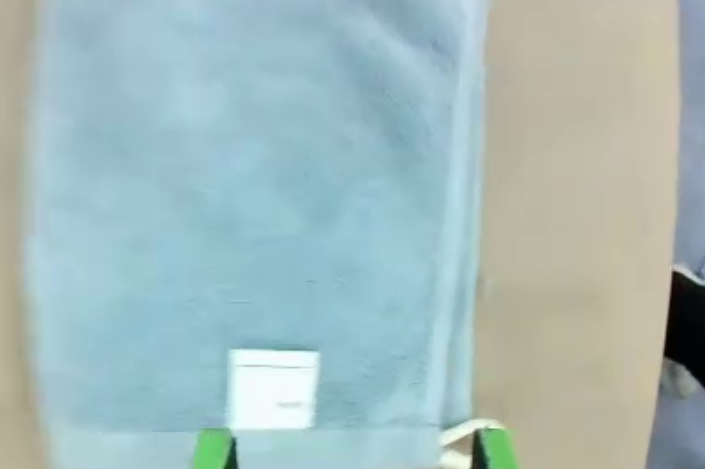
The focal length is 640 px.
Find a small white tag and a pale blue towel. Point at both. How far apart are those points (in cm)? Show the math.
Small white tag: pixel (270, 381), depth ≈ 24.8 cm
Pale blue towel: pixel (254, 168), depth ≈ 23.1 cm
Gap in the image plane ≈ 8.0 cm
Depth gap = 24.8 − 23.1 = 1.7 cm
Straight-line distance = √(gap in the image plane² + depth gap²) = √(8.0² + 1.7²) = 8.2 cm
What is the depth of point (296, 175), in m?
0.234
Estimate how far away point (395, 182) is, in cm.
24.3
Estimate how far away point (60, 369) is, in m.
0.231
